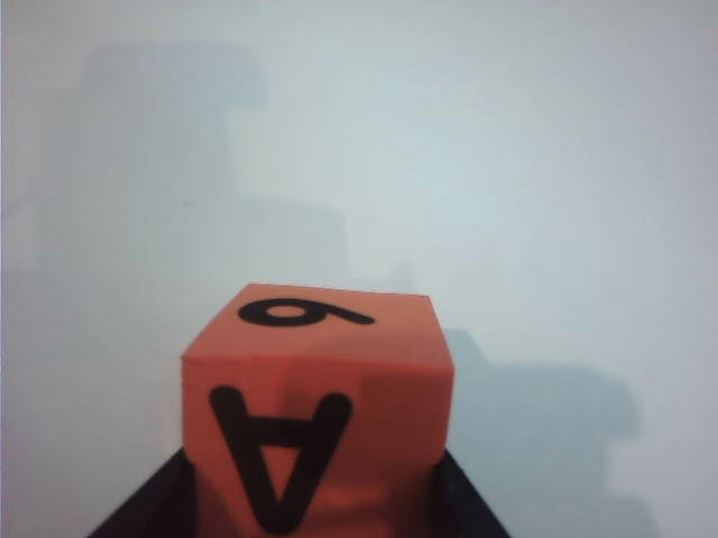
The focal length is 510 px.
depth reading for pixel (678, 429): 8.3in
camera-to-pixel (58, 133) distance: 9.9in
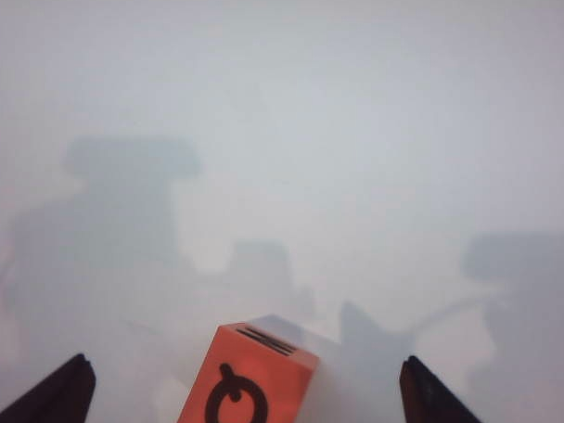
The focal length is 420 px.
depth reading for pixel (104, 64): 12.4in
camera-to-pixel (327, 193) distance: 10.6in
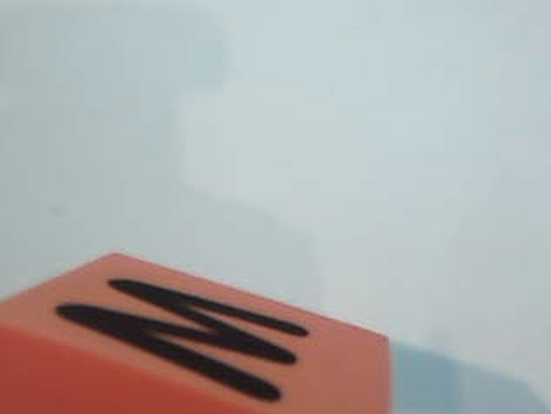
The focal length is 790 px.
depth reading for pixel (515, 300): 8.6in
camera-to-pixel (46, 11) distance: 11.2in
